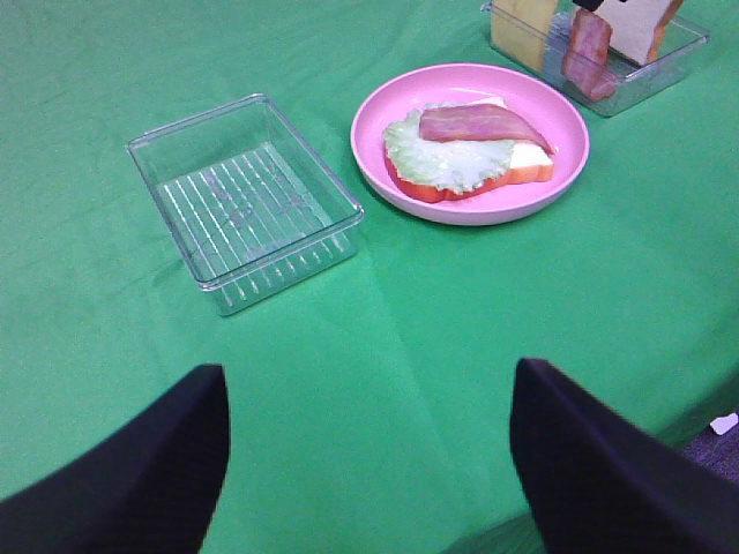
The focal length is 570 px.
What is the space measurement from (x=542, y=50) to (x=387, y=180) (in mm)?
233

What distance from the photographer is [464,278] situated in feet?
1.46

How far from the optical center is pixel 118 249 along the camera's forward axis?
0.48 m

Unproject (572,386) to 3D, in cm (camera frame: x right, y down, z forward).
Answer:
(3.7, 2.4, 10.4)

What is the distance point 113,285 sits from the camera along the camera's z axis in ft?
1.50

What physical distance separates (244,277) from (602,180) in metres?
0.32

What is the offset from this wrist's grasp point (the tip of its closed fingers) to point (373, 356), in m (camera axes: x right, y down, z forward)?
(0.005, 0.042, 0.284)

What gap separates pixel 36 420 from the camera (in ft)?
1.26

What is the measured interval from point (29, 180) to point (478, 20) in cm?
52.9

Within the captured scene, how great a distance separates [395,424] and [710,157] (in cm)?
38.6

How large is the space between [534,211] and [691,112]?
0.766ft

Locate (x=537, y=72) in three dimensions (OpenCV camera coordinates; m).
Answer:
(0.183, -0.193, 0.617)

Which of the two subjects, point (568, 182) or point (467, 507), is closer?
point (467, 507)

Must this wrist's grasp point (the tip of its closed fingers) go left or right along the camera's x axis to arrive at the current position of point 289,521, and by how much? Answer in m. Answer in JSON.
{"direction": "left", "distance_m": 0.046}

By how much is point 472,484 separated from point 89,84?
0.58 meters

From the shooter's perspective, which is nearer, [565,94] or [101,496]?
[101,496]

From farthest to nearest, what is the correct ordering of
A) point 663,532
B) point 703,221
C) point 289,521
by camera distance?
point 703,221, point 289,521, point 663,532

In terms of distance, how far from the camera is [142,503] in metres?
0.08

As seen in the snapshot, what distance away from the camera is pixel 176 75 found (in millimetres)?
651

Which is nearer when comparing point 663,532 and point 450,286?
point 663,532

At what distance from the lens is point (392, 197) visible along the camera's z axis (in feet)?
1.56

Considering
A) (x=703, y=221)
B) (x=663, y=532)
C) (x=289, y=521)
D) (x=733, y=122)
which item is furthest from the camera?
(x=733, y=122)

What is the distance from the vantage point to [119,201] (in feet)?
1.71

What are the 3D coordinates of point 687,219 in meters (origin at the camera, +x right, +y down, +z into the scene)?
(0.265, -0.027, 0.476)

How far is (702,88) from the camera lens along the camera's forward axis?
1.940 feet

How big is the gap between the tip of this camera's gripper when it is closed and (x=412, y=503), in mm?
250

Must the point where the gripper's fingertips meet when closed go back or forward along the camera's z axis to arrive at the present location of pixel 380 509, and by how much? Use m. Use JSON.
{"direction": "forward", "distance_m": 0.217}
